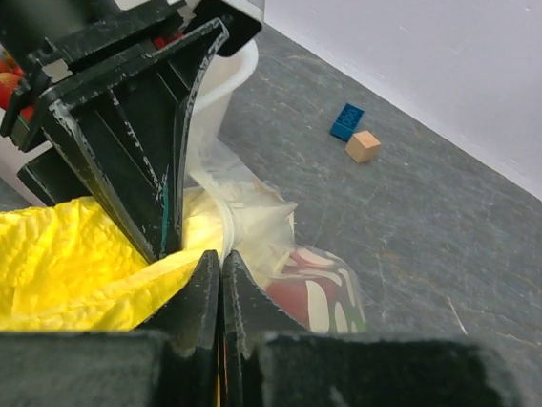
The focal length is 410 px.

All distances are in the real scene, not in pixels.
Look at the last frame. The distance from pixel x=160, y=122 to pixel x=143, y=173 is 2.5 cm.
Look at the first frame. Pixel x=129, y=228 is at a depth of 16.3 cm.
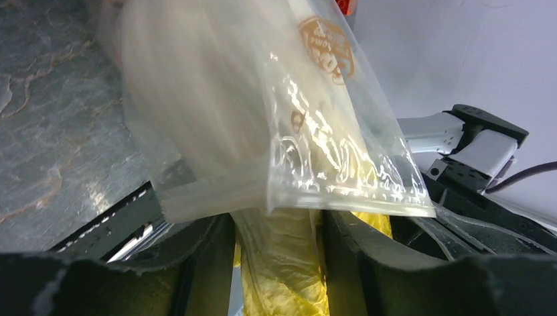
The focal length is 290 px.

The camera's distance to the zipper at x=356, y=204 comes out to 11.8 cm.
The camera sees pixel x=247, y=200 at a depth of 10.4 cm.
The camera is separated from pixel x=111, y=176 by 26.3 cm.
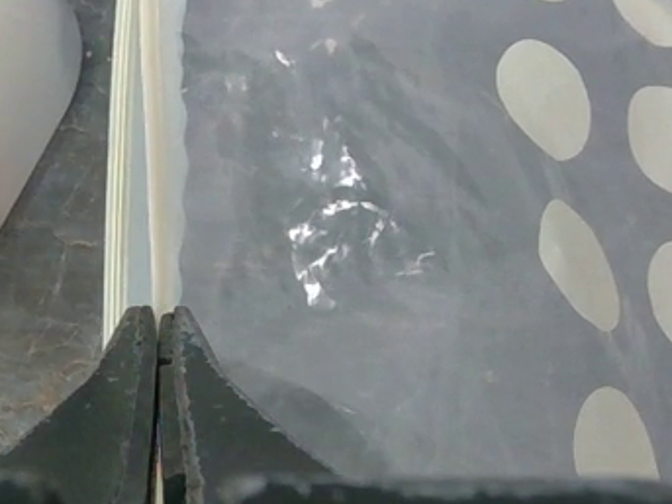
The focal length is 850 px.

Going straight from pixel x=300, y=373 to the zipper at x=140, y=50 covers 8.1 cm.
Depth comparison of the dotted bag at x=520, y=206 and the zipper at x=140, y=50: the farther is the dotted bag.
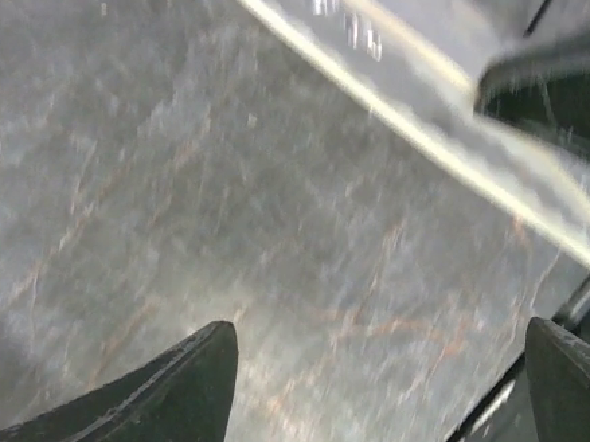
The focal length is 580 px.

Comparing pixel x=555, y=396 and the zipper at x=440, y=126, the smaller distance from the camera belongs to pixel x=555, y=396.
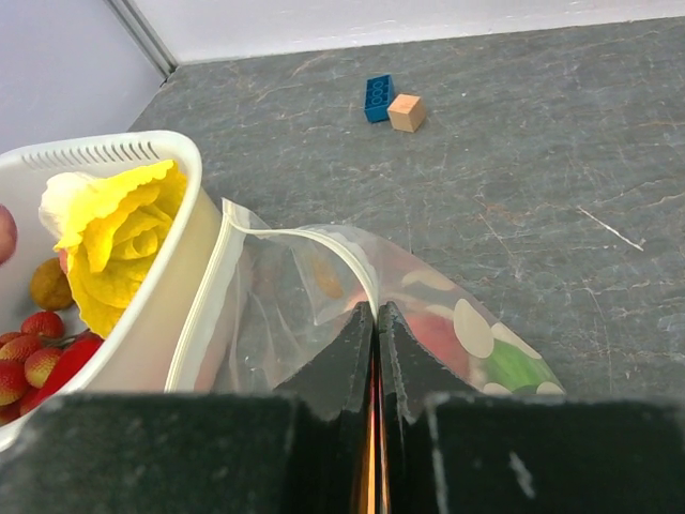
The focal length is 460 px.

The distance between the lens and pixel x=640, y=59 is 48.0 cm.
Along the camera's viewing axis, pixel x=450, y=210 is 45.5 cm out.
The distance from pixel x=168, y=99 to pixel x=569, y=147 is 65.2 cm.
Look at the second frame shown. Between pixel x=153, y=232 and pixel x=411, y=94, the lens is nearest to pixel x=153, y=232.
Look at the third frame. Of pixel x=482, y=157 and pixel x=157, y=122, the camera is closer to pixel x=157, y=122.
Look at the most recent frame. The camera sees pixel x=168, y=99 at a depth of 80.6 cm.
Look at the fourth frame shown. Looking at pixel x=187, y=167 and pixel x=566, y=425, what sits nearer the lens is pixel x=566, y=425.
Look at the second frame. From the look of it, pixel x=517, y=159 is 62.4 cm from the camera.
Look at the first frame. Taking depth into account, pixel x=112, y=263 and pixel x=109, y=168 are 3.9 cm apart.
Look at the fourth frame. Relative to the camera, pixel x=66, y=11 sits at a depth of 31.1 cm.
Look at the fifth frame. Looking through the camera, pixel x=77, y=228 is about 36.1 cm away.
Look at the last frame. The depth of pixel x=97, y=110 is 82.4 cm.
